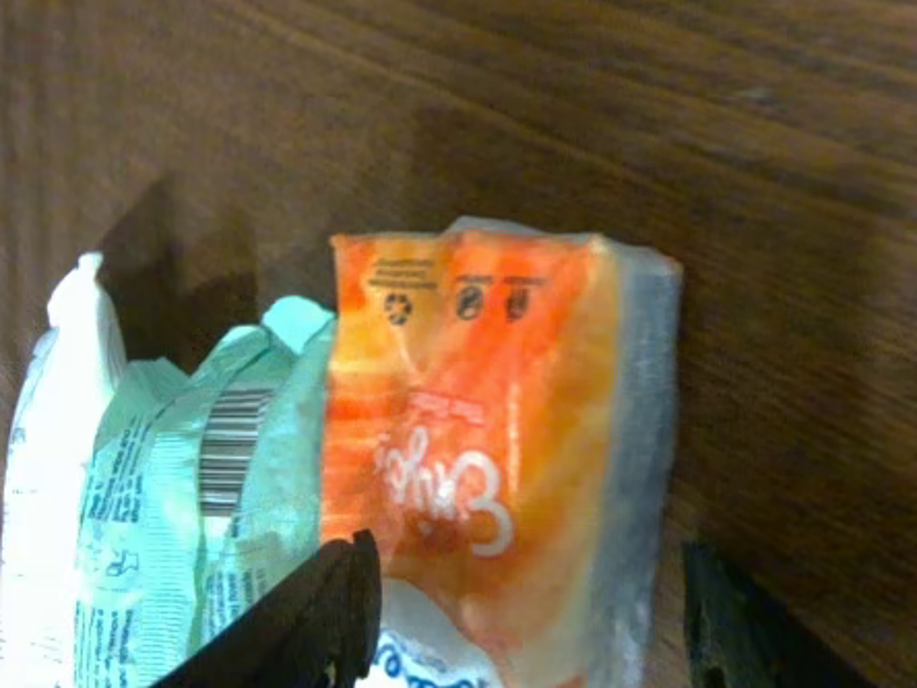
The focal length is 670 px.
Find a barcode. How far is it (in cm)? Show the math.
Position in the image: (240, 405)
Edge pixels: (207, 513), (246, 388)
Size in the image = √((246 - 207)² + (513 - 388)²) = 131 px
Real size ≈ 2.2 cm
Depth = focal length × real size / size in the image = 670 × 2.2 / 131 = 11.3 cm
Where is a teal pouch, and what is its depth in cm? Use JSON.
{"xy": [203, 480], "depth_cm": 11.7}
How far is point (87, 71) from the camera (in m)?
0.201
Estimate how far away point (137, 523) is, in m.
0.121
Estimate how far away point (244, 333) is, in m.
0.133
